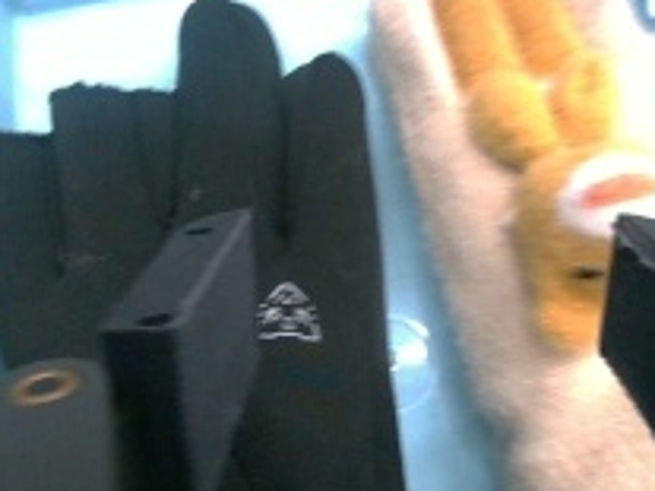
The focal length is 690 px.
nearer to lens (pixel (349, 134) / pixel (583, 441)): pixel (583, 441)
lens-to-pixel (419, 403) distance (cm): 17.3
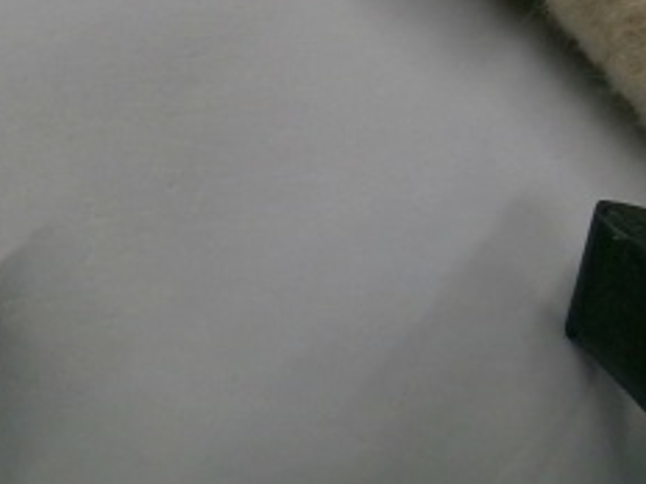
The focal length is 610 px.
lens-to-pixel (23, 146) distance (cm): 10.3
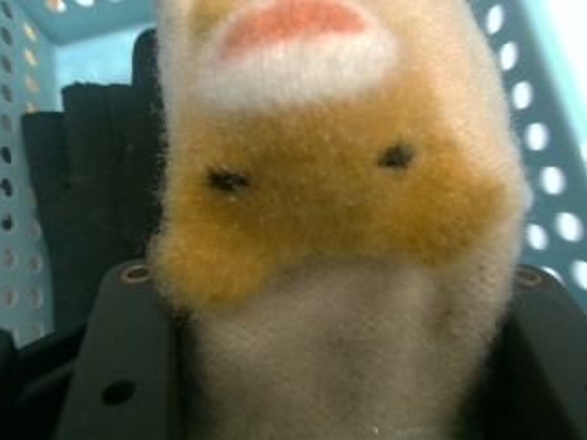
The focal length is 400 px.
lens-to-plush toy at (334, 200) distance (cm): 6.0
